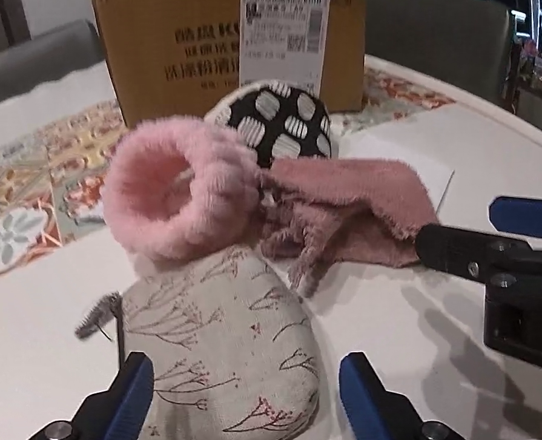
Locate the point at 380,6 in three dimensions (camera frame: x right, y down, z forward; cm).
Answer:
(19.6, -37.9, 56.1)

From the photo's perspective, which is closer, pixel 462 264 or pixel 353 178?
pixel 462 264

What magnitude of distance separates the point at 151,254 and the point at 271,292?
65mm

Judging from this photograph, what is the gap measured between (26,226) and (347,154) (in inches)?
10.07

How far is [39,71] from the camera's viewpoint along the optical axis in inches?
24.26

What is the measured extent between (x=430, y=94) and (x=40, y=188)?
428mm

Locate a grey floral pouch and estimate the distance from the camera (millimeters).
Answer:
(226, 367), 130 millimeters

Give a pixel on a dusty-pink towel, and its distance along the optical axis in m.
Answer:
[347,210], 0.174 m

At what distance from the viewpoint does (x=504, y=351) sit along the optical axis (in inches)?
2.97

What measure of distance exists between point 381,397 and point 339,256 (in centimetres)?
11.2

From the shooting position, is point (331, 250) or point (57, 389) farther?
point (331, 250)

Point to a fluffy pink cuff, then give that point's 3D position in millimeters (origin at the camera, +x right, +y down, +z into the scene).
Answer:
(178, 186), at (-47, -18, 186)

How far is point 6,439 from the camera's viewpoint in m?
0.116

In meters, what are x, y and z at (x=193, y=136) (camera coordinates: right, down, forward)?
(-0.035, -0.039, 0.165)

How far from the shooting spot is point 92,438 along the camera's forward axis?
66mm

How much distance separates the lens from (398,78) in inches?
17.54

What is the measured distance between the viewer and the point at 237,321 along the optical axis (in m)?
0.141

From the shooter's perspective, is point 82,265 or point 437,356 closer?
point 437,356

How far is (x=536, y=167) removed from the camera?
0.275 meters

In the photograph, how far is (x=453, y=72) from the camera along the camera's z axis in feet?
1.549
